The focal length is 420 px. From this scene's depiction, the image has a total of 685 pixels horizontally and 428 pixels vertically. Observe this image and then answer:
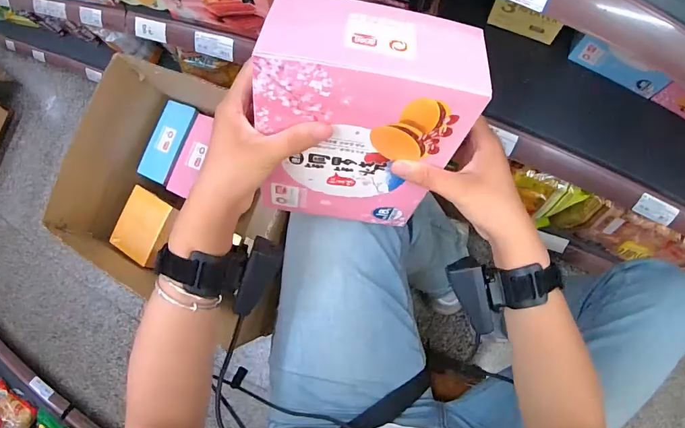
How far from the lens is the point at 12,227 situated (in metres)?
0.97

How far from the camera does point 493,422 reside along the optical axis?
1.537 ft

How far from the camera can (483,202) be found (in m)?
0.33

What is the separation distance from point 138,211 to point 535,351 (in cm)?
69.4

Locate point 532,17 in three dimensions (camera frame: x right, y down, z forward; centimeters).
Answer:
(27.3, -29.0, 51.8)

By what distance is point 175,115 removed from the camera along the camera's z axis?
769 mm

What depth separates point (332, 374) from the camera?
467mm

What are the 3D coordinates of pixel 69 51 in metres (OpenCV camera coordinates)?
(-0.868, -0.483, 1.018)

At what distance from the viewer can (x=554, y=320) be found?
1.042 feet

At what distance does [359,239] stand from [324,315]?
0.314 ft

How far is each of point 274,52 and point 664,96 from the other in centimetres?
60.9

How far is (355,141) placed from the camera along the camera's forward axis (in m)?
0.32

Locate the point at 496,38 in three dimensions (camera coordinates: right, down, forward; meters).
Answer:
(0.227, -0.264, 0.556)

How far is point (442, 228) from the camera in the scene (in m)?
0.70

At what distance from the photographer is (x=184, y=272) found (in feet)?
1.03
